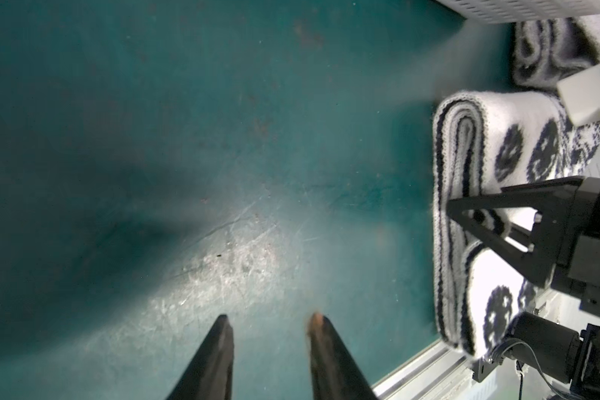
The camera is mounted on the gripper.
Q1. What left-right and up-down translation of the end effector aligns it with the grey cloth @ (558, 46), leaving depth alone?
A1. 31.1 centimetres right / 9.4 centimetres up.

Q2. Forward distance along the approach axis, fingertips to the grey cloth @ (558, 46)?
A2. About 25.1 centimetres.

